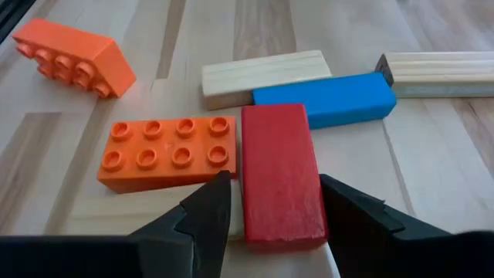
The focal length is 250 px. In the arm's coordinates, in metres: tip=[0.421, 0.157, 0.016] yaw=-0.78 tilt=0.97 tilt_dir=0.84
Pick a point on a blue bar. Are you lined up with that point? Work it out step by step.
Blue bar: pixel (324, 98)
Spot straight below the gripper: (274, 183)
Error right in the image ≈ 0.030 m
Error up in the image ≈ 0.049 m
Image right, in the arm's axes = (cos(yaw), sin(yaw)) = (cos(-0.78), sin(-0.78)) = (0.711, -0.703)
Image up, in the arm's axes = (-sin(yaw), cos(yaw)) = (0.703, 0.711)
Move = error right × image right + error up × image up = 0.030 × (0.711, -0.703) + 0.049 × (0.703, 0.711) = (0.056, 0.014) m
New position = tip + move = (0.421, 0.157) + (0.056, 0.014) = (0.477, 0.171) m
Length of the move = √(0.056² + 0.014²) = 0.058 m
Lined up (within 0.02 m)? 0.058 ≥ 0.02, so no
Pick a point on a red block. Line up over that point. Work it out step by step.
Red block: pixel (282, 174)
Spot straight below the gripper: (274, 183)
Error right in the image ≈ 0.002 m
Error up in the image ≈ -0.002 m
Image right, in the arm's axes = (cos(yaw), sin(yaw)) = (cos(-0.78), sin(-0.78)) = (0.711, -0.703)
Image up, in the arm's axes = (-sin(yaw), cos(yaw)) = (0.703, 0.711)
Move = error right × image right + error up × image up = 0.002 × (0.711, -0.703) + (-0.002) × (0.703, 0.711) = (0.000, -0.003) m
New position = tip + move = (0.421, 0.157) + (0.000, -0.003) = (0.421, 0.154) m
Length of the move = √(0.000² + (-0.003)²) = 0.003 m
Already lined up (within 0.02 m)? 0.003 < 0.02, so yes
